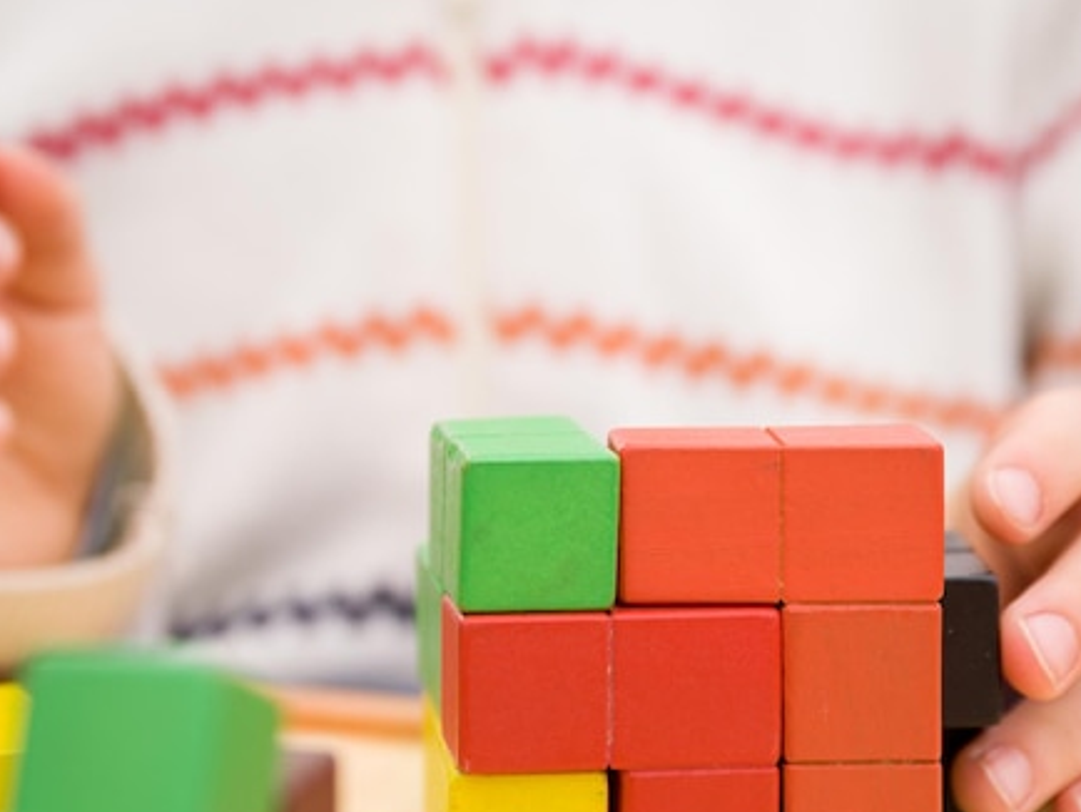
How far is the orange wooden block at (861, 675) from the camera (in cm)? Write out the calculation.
Edge pixels: (782, 681), (941, 681)
Actual size ≈ 2.4 cm
Apparent size = 941 − 782 = 159 px
Focal length ≈ 4680 px
Depth = focal length × actual size ÷ apparent size = 4680 × 2.4 ÷ 159 = 70.6 cm
